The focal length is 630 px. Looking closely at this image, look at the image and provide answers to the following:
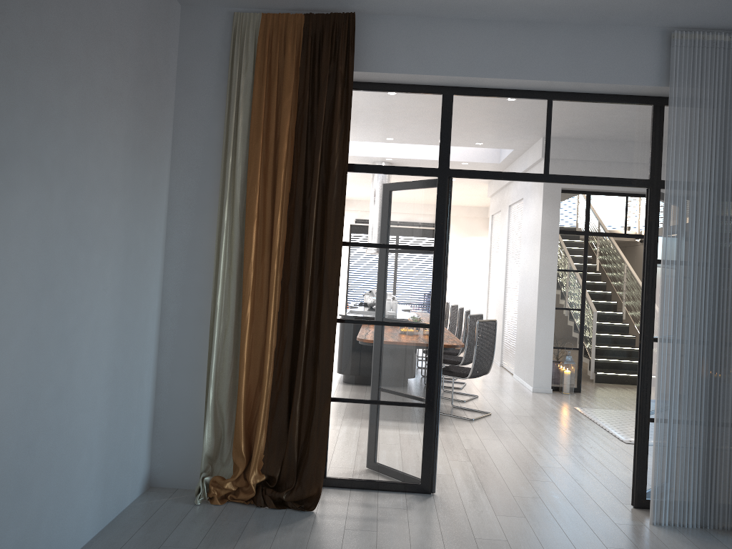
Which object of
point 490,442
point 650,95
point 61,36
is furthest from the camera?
point 490,442

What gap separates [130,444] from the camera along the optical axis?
366 centimetres

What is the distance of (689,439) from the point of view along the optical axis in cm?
386

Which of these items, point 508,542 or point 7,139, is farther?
point 508,542

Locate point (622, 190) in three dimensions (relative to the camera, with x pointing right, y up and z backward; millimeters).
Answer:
(3377, 886, -8329)

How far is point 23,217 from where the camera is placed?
8.05 feet

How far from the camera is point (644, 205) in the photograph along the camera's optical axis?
8501mm

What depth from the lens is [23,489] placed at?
2560 millimetres

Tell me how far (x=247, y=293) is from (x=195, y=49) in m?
1.61

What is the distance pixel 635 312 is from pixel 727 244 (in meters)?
6.96

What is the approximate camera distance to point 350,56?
392 centimetres

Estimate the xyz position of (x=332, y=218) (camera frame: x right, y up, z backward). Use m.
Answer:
(-0.20, 0.24, -3.87)

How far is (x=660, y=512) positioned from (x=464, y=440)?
197 cm

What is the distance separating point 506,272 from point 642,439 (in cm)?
662

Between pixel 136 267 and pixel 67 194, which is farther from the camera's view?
pixel 136 267

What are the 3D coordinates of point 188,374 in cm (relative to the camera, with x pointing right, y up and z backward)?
(-113, -74, -401)

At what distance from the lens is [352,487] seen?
417 cm

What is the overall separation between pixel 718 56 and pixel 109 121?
11.8ft

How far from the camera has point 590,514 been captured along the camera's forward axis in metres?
3.97

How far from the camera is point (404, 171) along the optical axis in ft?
13.8

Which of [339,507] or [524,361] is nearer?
[339,507]

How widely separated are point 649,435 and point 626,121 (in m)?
2.07

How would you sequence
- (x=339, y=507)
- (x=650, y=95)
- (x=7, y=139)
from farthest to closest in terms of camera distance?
(x=650, y=95) > (x=339, y=507) > (x=7, y=139)
